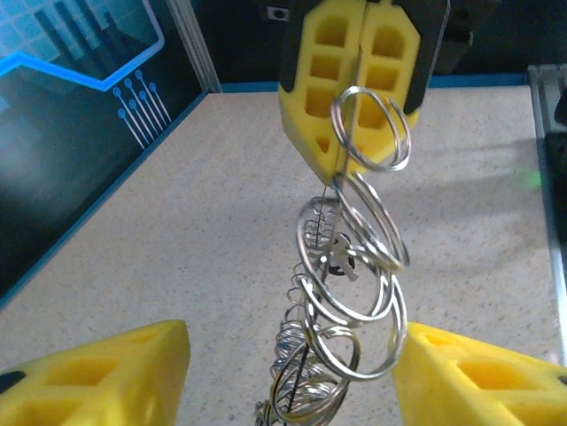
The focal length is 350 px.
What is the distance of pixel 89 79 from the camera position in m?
0.649

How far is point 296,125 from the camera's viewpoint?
0.125m

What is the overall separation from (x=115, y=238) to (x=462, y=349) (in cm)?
59.8

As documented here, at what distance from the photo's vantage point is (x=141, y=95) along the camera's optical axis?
29.92 inches

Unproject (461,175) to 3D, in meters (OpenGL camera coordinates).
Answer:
(0.257, 0.054, -0.496)

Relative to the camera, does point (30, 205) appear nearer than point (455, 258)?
No

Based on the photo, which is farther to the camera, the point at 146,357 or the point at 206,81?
the point at 206,81

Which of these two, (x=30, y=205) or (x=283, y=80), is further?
(x=30, y=205)

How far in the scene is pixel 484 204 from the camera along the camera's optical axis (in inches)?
17.72

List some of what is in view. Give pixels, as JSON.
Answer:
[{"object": "keyring", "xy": [350, 266]}]

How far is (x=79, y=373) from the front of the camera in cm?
7.1

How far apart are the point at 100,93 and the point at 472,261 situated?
70.4cm

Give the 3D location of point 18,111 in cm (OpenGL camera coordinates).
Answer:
(-42.7, 16.3, -55.0)

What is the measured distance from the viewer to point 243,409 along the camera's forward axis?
1.134ft

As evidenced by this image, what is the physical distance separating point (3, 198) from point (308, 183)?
0.489 m

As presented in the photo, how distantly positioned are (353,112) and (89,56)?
70.2 centimetres

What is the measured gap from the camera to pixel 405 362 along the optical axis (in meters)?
0.083

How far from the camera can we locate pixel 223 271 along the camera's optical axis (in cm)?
47.5
